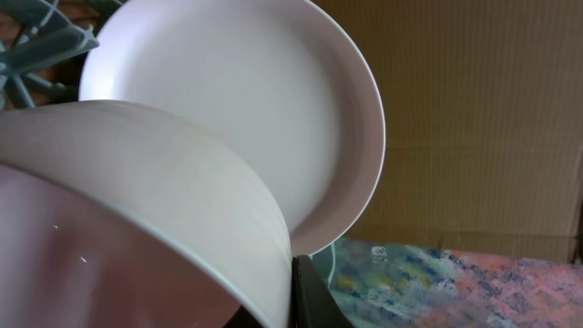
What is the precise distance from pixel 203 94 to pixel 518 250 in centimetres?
56.9

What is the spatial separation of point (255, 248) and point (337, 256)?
635 mm

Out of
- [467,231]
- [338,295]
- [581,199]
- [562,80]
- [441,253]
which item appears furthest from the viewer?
[338,295]

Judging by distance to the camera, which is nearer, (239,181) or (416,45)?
(239,181)

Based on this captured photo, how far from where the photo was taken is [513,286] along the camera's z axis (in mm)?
536

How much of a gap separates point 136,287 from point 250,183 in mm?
79

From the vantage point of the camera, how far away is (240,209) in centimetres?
7.7

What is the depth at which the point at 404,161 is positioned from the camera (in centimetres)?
49.7

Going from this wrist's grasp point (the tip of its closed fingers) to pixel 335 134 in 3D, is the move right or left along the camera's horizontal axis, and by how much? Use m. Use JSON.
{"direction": "right", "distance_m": 0.030}

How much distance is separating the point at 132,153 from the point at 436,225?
563 mm

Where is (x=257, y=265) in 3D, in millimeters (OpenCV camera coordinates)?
(-7, 24, 70)

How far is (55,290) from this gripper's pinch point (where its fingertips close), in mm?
92

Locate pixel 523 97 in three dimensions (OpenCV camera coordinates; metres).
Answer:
(0.315, -0.088, 0.393)

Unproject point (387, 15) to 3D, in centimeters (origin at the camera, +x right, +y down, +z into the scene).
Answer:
(13.8, -20.6, 40.9)

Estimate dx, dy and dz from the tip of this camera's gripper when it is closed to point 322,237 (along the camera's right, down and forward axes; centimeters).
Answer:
(2.3, 1.6, 10.6)

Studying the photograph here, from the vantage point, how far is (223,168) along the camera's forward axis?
8.3 centimetres

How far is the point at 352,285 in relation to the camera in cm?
69.2

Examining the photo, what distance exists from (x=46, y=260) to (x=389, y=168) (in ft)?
1.583

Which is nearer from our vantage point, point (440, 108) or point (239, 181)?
point (239, 181)

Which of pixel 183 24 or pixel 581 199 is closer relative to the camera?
pixel 183 24

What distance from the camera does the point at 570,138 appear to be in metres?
0.395

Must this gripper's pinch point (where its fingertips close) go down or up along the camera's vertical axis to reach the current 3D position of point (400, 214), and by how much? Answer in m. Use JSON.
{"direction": "down", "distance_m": 0.061}

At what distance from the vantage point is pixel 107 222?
0.392ft

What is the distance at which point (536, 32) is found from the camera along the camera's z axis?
0.359m

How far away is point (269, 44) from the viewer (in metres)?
0.168

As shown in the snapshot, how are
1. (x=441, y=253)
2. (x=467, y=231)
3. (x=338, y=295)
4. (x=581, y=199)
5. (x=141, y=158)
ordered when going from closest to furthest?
(x=141, y=158) → (x=581, y=199) → (x=467, y=231) → (x=441, y=253) → (x=338, y=295)

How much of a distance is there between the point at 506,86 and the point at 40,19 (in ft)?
1.614
